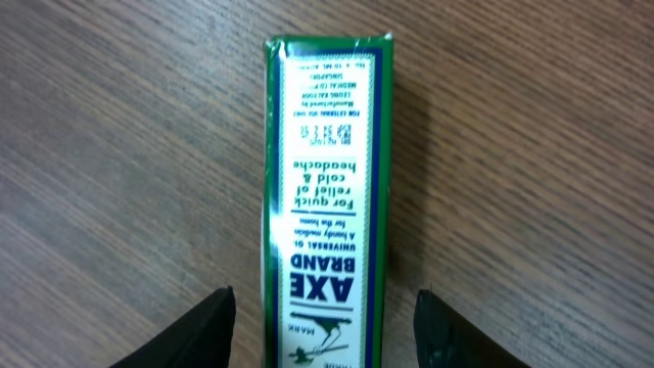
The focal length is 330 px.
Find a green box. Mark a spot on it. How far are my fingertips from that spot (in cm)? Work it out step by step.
Where the fingertips would meet: pixel (323, 304), depth ~ 9.5 cm
Green box: pixel (330, 72), depth ~ 7.7 cm
Ahead = object depth - fingertip depth = 7.7 - 9.5 = -1.8 cm
Right of the fingertips ~ 0.2 cm
Down from the fingertips ~ -6.1 cm
Total distance = sqrt(ahead**2 + right**2 + down**2) = sqrt((-1.8)**2 + 0.2**2 + (-6.1)**2) = 6.4 cm
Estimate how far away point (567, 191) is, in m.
0.098
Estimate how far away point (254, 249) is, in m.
0.114
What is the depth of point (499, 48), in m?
0.099
